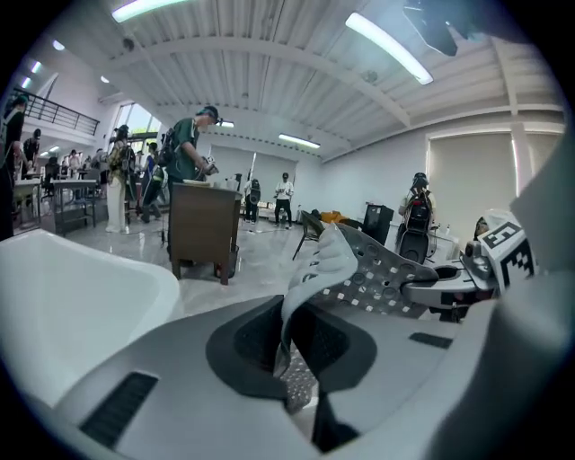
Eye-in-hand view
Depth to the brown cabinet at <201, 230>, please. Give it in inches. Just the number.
32.2
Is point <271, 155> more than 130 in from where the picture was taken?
yes
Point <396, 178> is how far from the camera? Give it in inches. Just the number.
83.2
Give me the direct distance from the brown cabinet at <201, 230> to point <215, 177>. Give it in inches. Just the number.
148.8
